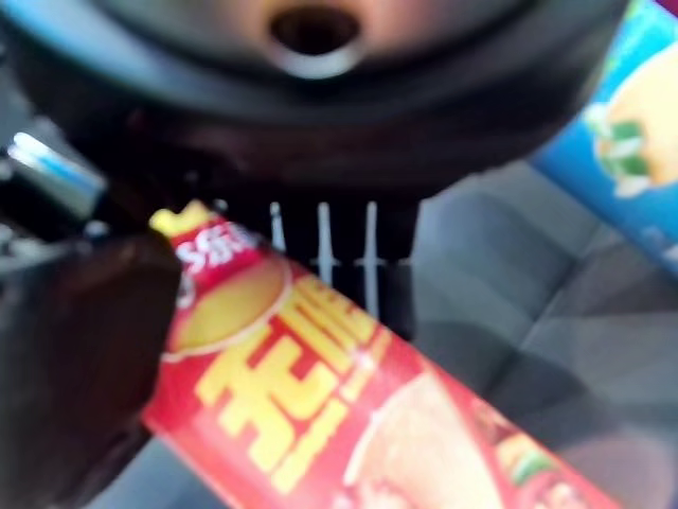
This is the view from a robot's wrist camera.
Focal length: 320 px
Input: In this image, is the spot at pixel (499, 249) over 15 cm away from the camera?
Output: yep
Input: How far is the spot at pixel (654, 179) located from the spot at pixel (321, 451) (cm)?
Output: 15.7 cm
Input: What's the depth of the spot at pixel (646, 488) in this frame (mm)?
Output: 129 mm
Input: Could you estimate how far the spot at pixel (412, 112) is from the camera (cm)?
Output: 4.8 cm
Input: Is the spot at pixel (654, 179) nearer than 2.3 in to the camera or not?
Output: nope
